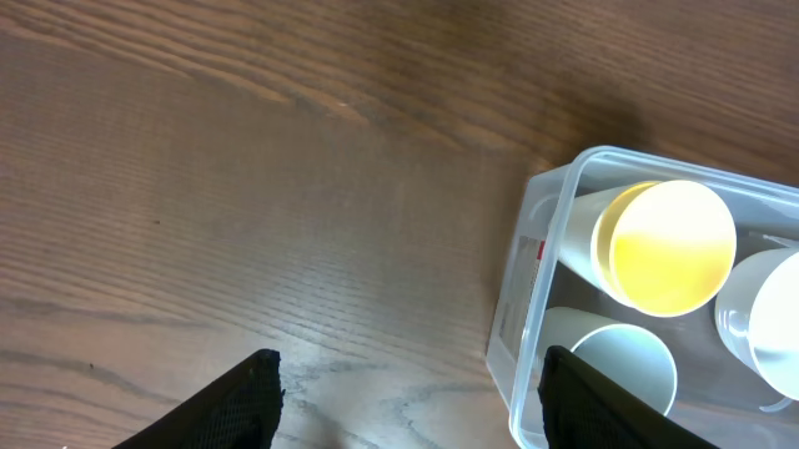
My fingers reach the container at (722, 392) once I move 279mm to the right, 213mm down and 181mm forward.
